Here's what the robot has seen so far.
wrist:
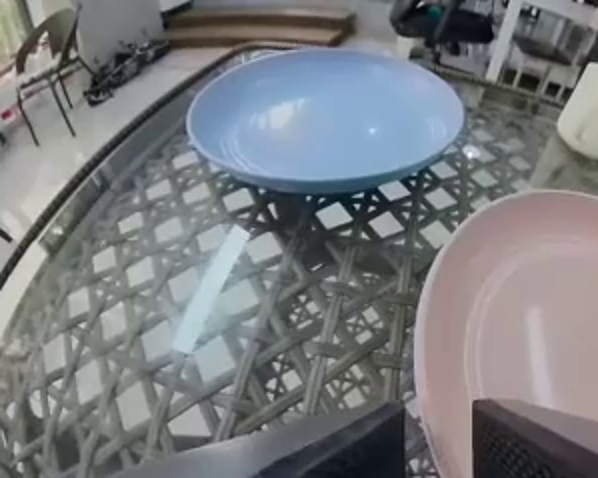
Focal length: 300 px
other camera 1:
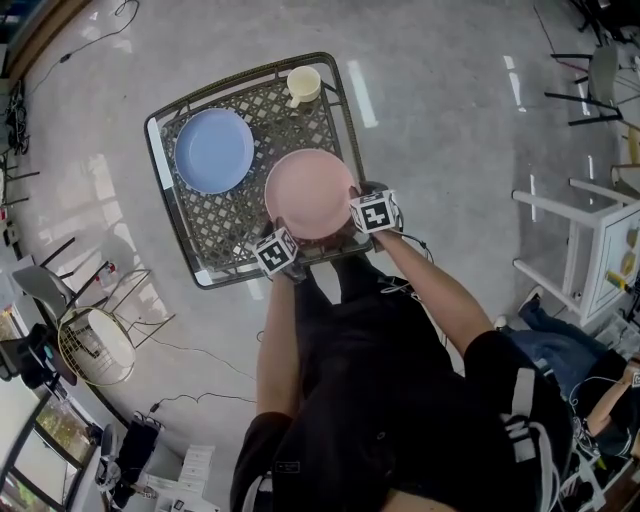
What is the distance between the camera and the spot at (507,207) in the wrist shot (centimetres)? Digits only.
12.8
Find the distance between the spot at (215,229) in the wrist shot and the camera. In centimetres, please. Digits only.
24.6
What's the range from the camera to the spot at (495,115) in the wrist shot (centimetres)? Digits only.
30.9
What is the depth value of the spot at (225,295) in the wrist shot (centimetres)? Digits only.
20.8
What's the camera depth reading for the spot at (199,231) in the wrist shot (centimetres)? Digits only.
24.8
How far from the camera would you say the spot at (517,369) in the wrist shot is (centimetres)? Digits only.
10.5
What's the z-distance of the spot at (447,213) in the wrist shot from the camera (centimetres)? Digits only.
22.4
